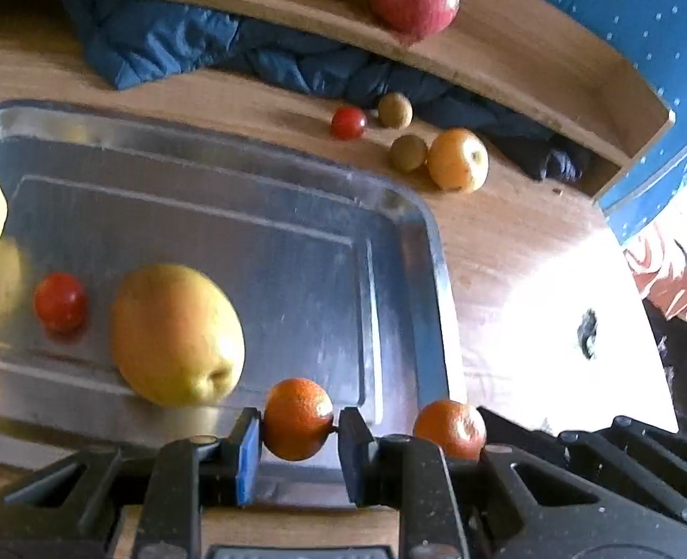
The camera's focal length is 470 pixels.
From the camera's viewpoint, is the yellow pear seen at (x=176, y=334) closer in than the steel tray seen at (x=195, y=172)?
Yes
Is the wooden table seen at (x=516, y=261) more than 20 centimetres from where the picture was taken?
Yes
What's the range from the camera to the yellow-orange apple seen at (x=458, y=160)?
Around 31.0 centimetres
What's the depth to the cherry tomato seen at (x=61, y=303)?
Around 16.8 centimetres
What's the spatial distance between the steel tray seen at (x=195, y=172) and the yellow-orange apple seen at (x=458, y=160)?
Around 17.5 centimetres
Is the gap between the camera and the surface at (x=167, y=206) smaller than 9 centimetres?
No
